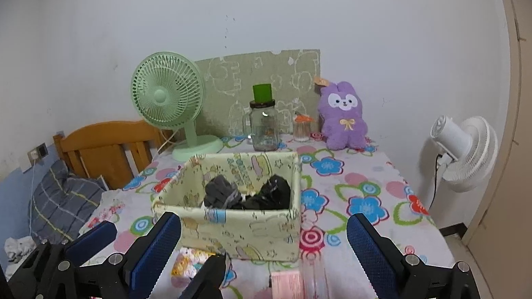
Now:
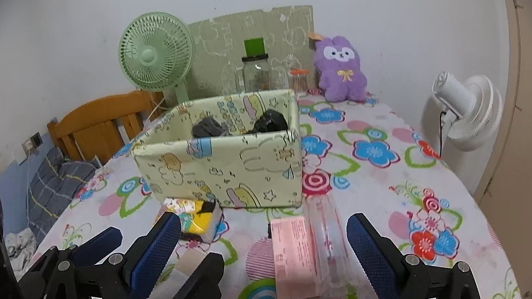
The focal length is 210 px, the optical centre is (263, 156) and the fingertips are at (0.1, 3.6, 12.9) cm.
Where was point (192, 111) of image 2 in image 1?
[203, 164]
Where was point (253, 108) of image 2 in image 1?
[260, 167]
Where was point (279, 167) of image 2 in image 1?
[281, 235]
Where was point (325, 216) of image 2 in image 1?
[315, 274]
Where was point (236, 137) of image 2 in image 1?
[246, 209]
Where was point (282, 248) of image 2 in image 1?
[280, 297]
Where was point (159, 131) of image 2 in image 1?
[175, 186]
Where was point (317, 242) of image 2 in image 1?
[308, 295]
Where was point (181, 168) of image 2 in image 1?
[198, 228]
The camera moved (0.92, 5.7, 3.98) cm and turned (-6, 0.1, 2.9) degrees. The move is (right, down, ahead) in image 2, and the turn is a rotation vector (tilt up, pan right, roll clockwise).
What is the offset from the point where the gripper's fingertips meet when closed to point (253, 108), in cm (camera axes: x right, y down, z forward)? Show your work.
In image 1: (260, 167)
Lens distortion: small
Corrected for the turn = (260, 167) rotated by (6, -0.1, -2.9) degrees = (260, 145)
Shift in y = 145 − 108 = 37 px
Pixels from centre = 145 − 156 = -11 px
Depth = (focal length × move down − pixels from centre × move ahead) ÷ shift = (210 × 5.7 − (-11) × 3.98) ÷ 37 = (1197 − (-43.78)) ÷ 37 = 1240.78 ÷ 37 = 33.5 cm
Right of the camera = (x − centre x) × depth ÷ focal length = (253 − 263) × 33.5 ÷ 210 = -1.6 cm
Down from the camera = (y − centre y) × depth ÷ focal length = (108 − 156) × 33.5 ÷ 210 = -7.7 cm
Offset = (right, down, depth) − fingertips = (-1.6, -7.7, 33.5) − (0.1, 3.6, 12.9) = (-1.7, -11.3, 20.6) cm
Would closing now pinch that exact spot? no
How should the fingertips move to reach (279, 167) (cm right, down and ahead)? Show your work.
In image 1: (281, 235)
Lens distortion: too large to triangulate
Depth ≈ 20.5 cm
Right of the camera = (x − centre x) × depth ÷ focal length = (279 − 263) × 20.5 ÷ 210 = 1.6 cm
Down from the camera = (y − centre y) × depth ÷ focal length = (167 − 156) × 20.5 ÷ 210 = 1.1 cm
Offset = (right, down, depth) − fingertips = (1.6, 1.1, 20.5) − (0.1, 3.6, 12.9) = (1.5, -2.5, 7.6) cm
Would closing now pinch that exact spot? no
